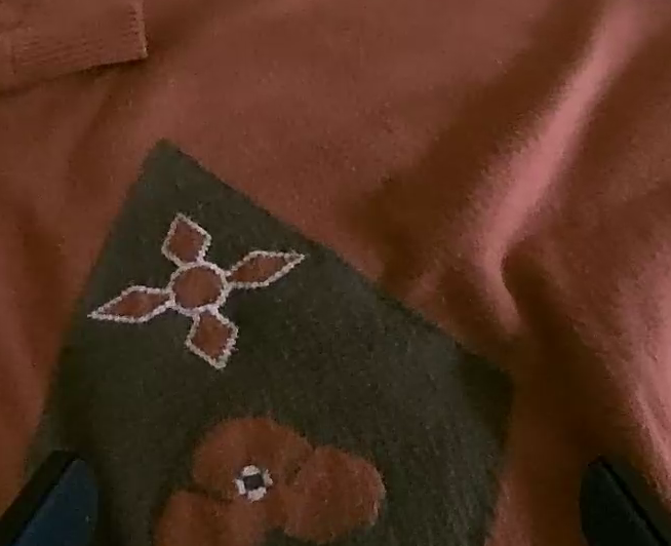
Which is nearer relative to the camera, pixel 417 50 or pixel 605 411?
pixel 605 411

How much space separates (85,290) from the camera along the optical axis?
8.09 inches

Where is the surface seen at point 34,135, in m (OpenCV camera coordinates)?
(-0.123, -0.056, 0.235)

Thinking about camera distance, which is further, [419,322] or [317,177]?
[317,177]

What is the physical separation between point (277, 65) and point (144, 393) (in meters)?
0.147

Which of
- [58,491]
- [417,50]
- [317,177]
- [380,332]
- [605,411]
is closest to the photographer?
[58,491]

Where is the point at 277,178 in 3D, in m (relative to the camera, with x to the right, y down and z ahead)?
(-0.021, -0.035, 0.231)

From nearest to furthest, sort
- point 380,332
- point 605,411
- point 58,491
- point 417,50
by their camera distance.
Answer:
point 58,491, point 605,411, point 380,332, point 417,50

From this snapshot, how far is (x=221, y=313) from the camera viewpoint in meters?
0.206

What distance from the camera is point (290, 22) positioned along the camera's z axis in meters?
0.271

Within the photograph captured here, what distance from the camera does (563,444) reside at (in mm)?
185

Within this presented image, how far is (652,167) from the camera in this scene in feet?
0.779

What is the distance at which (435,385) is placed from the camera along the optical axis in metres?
0.196

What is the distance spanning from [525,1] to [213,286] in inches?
8.28

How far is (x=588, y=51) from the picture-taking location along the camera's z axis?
26.8 cm

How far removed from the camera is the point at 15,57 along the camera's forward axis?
0.243 m

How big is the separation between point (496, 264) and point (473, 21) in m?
0.133

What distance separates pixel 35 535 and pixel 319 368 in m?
0.120

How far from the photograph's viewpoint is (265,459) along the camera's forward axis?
183mm

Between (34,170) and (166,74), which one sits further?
(166,74)

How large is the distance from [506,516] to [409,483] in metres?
0.031

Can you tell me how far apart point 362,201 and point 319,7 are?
0.364 ft

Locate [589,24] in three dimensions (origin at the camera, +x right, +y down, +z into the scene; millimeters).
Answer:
(126, -124, 280)
